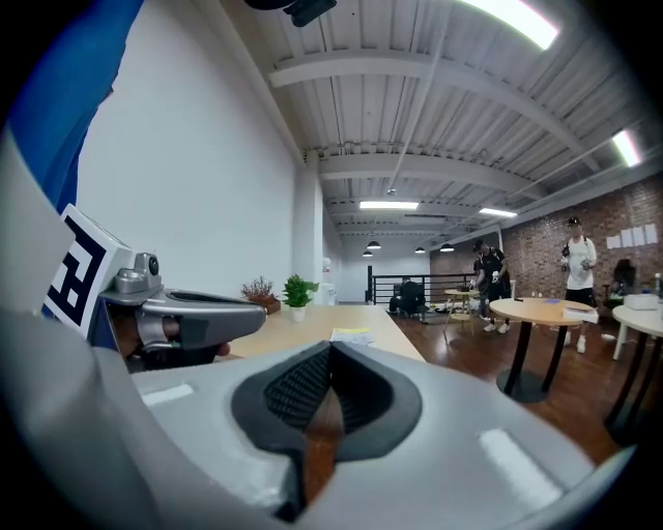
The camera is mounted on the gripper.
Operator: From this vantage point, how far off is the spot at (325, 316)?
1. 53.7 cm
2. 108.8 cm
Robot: 2
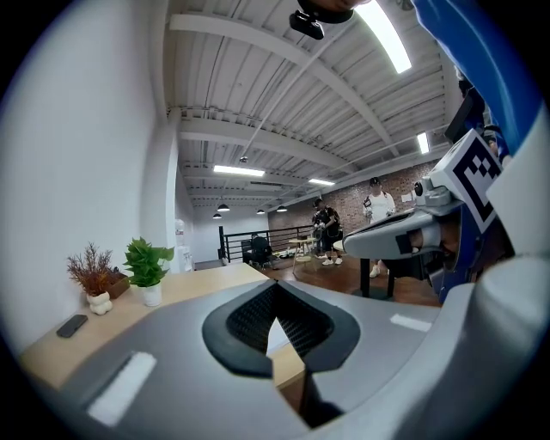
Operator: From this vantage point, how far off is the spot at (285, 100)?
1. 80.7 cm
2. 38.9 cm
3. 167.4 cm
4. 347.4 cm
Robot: 3
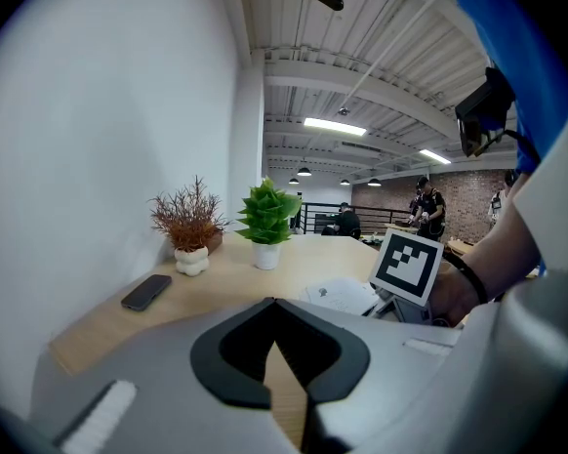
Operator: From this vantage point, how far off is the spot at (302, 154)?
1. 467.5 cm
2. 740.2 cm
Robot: 1
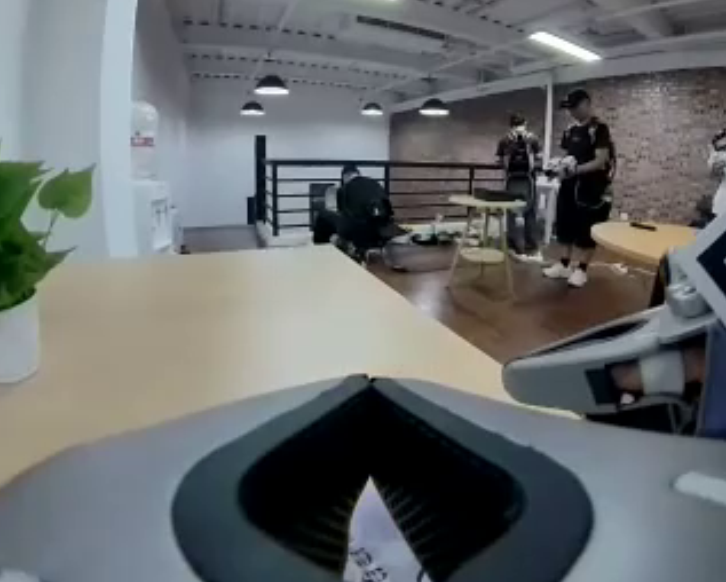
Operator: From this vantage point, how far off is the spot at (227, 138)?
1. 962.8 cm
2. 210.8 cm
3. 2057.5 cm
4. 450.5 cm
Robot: 4
